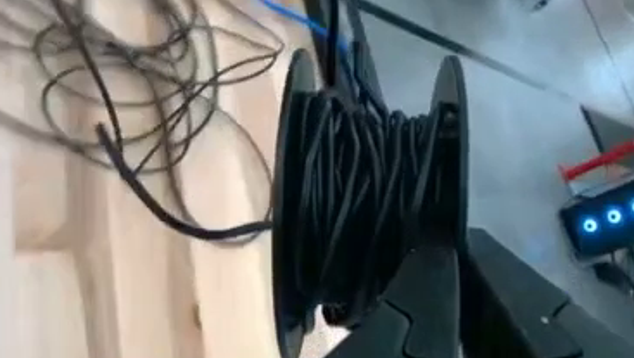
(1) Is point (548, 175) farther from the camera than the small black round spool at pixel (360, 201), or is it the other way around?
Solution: point (548, 175)
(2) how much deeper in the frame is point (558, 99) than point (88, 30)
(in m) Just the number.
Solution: 2.90
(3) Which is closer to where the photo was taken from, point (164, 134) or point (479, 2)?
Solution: point (164, 134)
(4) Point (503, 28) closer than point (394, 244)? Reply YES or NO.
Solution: NO.
